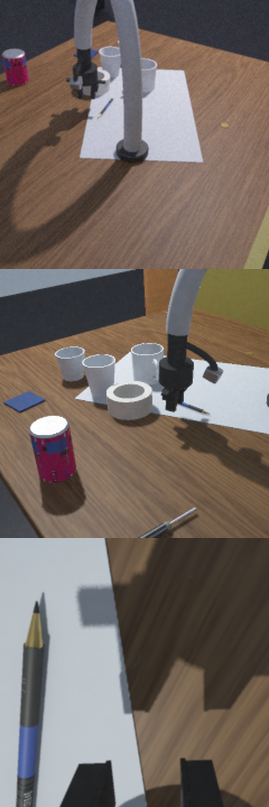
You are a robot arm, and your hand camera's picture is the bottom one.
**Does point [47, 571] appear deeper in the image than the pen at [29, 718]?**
No

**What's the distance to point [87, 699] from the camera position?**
5.6 in

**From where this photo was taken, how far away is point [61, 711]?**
5.8 in

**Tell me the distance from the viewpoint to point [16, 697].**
5.8 in

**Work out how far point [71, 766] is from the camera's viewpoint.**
6.4 in

